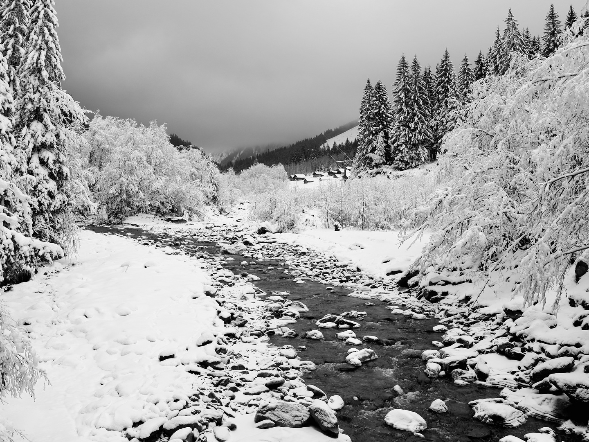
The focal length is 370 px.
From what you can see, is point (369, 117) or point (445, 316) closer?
point (445, 316)

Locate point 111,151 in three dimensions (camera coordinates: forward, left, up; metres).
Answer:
(29.50, 14.46, 5.49)

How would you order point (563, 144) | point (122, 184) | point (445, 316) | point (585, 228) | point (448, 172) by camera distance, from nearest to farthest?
point (563, 144), point (585, 228), point (445, 316), point (448, 172), point (122, 184)

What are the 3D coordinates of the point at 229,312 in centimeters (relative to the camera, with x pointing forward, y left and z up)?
(915, 160, -223)

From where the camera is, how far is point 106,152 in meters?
29.9

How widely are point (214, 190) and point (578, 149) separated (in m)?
34.7

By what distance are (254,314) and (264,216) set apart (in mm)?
15909

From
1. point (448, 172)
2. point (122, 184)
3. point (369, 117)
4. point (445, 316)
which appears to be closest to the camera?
point (445, 316)

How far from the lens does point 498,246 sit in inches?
398

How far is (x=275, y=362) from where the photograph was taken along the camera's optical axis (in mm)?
6858

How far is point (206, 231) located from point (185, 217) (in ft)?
18.5

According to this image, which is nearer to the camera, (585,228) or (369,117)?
(585,228)

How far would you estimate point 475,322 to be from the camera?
856 cm

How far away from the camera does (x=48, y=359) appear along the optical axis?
636cm

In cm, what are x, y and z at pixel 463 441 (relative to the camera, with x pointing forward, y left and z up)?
(474, -216, -282)

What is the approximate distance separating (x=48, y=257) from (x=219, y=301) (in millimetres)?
4728

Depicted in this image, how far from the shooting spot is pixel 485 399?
219 inches

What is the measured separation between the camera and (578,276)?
23.8ft

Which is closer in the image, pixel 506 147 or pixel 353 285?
pixel 506 147

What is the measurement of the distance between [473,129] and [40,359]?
11.2 m

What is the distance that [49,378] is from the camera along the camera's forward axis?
590 cm

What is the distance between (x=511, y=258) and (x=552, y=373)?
4.73m

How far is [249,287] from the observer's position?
11.8m
